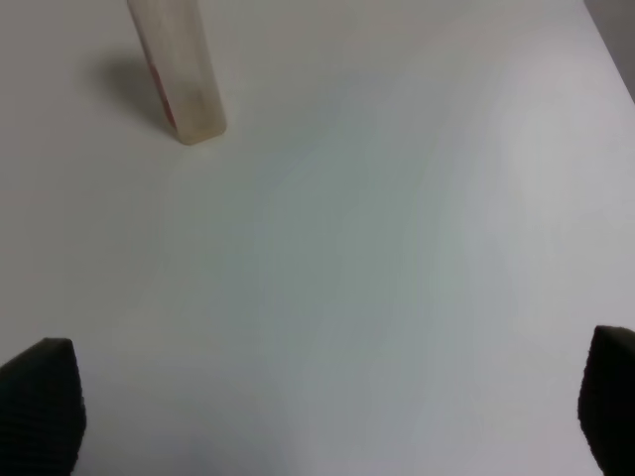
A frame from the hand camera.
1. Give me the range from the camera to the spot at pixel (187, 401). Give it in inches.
15.2 in
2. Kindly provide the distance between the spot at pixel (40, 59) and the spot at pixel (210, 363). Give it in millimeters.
391 mm
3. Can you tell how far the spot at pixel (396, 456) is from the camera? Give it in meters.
0.361 m
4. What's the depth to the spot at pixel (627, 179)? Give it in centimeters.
49.4 cm
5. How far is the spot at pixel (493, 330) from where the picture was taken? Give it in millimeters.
412 mm
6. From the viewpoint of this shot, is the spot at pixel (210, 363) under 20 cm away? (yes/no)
no
